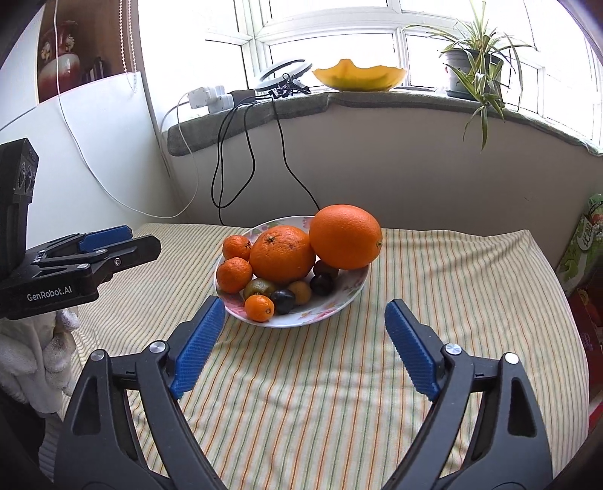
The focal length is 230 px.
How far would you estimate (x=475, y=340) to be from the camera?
0.548ft

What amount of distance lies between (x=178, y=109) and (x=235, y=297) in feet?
1.895

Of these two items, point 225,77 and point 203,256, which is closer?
point 203,256

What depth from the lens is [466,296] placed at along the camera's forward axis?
0.690ft

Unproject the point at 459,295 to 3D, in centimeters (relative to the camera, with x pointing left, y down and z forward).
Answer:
(-17.7, 6.5, 21.4)

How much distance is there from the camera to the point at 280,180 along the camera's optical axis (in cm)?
48.5

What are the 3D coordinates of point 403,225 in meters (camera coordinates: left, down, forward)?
(-0.220, -0.028, 0.475)

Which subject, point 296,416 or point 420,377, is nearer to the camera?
point 420,377

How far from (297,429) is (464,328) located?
184mm

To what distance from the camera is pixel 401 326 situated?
89mm

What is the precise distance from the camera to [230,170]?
49.6cm

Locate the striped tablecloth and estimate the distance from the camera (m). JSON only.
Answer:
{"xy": [320, 396], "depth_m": 0.161}

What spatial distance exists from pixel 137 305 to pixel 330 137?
1.436ft

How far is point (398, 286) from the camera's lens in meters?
0.245

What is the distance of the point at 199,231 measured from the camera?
40.2cm

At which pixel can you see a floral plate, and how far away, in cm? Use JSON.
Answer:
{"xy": [351, 292], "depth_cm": 21.5}

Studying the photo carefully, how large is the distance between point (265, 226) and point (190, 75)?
633mm

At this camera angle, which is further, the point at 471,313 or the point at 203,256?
the point at 203,256

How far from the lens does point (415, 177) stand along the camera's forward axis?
0.406 metres
